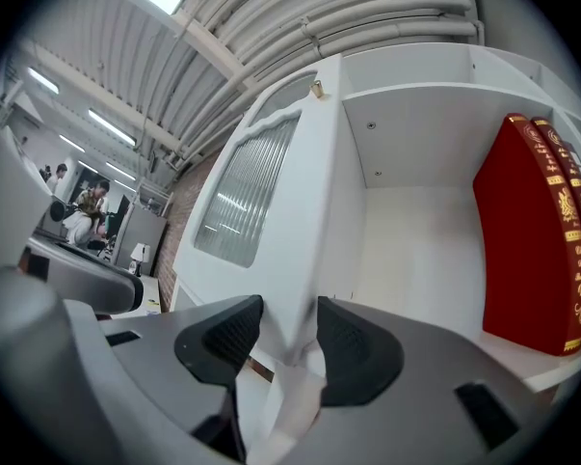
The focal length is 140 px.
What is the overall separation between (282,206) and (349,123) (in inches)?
7.62

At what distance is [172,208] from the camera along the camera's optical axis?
1934 millimetres

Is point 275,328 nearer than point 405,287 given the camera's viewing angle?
Yes

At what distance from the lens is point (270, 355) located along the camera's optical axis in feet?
0.305

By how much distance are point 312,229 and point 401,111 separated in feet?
0.758

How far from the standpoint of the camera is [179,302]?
0.790ft

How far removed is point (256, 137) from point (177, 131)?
9.230 feet

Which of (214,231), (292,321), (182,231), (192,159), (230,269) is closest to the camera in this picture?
(292,321)

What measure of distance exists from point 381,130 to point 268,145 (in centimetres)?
19.5

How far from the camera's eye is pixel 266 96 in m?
0.346

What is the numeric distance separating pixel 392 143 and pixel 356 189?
0.122 meters

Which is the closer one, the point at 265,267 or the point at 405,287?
the point at 265,267

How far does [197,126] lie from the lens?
1.262m

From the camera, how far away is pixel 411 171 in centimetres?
23.8

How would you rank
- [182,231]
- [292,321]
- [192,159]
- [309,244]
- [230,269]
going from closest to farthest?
[292,321], [309,244], [230,269], [182,231], [192,159]

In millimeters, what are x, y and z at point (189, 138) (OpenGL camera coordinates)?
(-1334, 1222, -1466)

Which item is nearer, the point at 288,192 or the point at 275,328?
the point at 275,328

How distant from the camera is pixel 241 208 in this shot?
7.90 inches

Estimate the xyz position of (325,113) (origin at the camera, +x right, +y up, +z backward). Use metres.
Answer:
(0.045, 0.152, -0.150)

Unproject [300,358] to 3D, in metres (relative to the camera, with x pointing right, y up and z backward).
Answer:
(0.009, -0.113, -0.108)

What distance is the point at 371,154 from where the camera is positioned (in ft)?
0.803

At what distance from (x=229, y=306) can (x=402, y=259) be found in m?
0.308

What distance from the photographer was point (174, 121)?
5.076 feet
